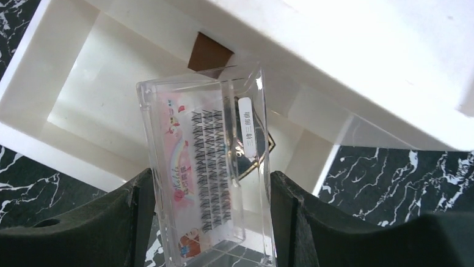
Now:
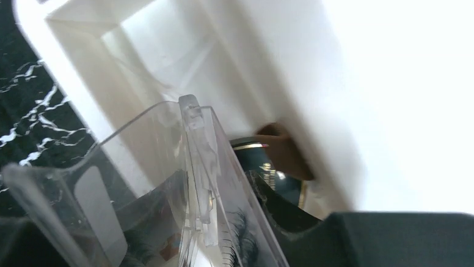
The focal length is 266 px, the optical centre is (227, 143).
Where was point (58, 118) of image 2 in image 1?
[13, 177]
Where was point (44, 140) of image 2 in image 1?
[3, 204]
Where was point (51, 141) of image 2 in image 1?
[10, 202]
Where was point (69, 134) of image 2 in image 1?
[28, 189]
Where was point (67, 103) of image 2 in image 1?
[20, 160]
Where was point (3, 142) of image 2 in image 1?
out of view
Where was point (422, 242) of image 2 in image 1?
on the gripper
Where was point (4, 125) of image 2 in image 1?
out of view
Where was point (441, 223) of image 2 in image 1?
on the gripper
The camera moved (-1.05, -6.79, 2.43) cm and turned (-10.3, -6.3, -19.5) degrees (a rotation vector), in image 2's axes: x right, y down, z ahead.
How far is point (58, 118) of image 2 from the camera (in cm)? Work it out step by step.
Match in image 1: (13, 177)
Lens distortion: small
Without the rotation = (13, 177) rotated by (10.3, 6.3, 19.5) degrees = (63, 65)
Parallax in y = 65 - 118 = -53 px
Pixels from centre = 65 - 143 = -78 px
Depth = (focal length * move down - pixels from centre * move ahead) / parallax = (266 * (-6.79) - (-78) * 2.43) / (-53) = (-1806.14 - (-189.54)) / (-53) = -1616.6 / (-53) = 30.5 cm
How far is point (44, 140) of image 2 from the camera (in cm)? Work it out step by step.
Match in image 1: (3, 204)
Lens distortion: small
Without the rotation = (3, 204) rotated by (10.3, 6.3, 19.5) degrees = (49, 86)
Parallax in y = 86 - 140 = -54 px
Pixels from centre = 86 - 143 = -57 px
Depth = (focal length * move down - pixels from centre * move ahead) / parallax = (266 * (-6.79) - (-57) * 2.43) / (-54) = (-1806.14 - (-138.51)) / (-54) = -1667.63 / (-54) = 30.9 cm
